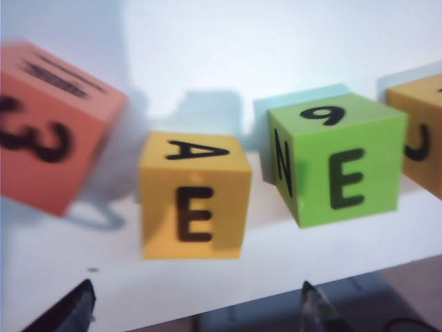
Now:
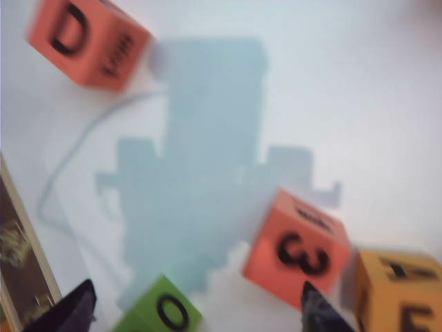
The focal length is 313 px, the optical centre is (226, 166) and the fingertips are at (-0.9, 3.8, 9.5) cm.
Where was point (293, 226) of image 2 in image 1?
[13, 90]
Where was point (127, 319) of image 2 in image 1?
out of view
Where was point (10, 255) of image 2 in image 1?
out of view
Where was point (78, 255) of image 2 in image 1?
out of view
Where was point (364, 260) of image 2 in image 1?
[147, 143]
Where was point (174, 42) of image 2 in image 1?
out of view
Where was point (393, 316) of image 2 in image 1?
[168, 201]
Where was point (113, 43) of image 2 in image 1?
out of view
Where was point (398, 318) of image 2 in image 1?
[174, 203]
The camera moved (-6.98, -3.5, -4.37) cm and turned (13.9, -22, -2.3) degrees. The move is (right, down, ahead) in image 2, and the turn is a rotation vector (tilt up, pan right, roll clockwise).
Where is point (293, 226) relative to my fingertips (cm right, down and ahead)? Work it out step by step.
In image 1: (13, 90)
Lens distortion: small
Without the rotation = (13, 90) rotated by (-13.9, 22, 2.3) degrees = (163, 169)
Parallax in x = 163 − 293 = -130 px
Pixels from centre = 163 − 226 = -63 px
Depth = (focal length × move right − pixels from centre × move ahead) / parallax = (313 × (-6.98) − (-63) × (-4.37)) / (-130) = (-2184.74 − 275.31) / (-130) = -2460.05 / (-130) = 18.9 cm
Right of the camera = (x − centre x) × depth / focal length = (293 − 226) × 18.9 / 313 = 4.0 cm
Down from the camera = (y − centre y) × depth / focal length = (226 − 166) × 18.9 / 313 = 3.6 cm
From the fingertips = (right, down, depth) − fingertips = (4.0, 3.6, 18.9) − (-0.9, 3.8, 9.5) = (4.9, -0.2, 9.4) cm
Between the fingers? no
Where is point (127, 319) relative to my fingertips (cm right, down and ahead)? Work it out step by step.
In image 1: out of view, so can't triangulate
Estimated depth ≈ 23.0 cm
Right of the camera = (x − centre x) × depth / focal length = (127 − 226) × 23.0 / 313 = -7.3 cm
Down from the camera = (y − centre y) × depth / focal length = (319 − 166) × 23.0 / 313 = 11.2 cm
From the fingertips = (right, down, depth) − fingertips = (-7.3, 11.2, 23.0) − (-0.9, 3.8, 9.5) = (-6.4, 7.4, 13.5) cm
Between the fingers? no
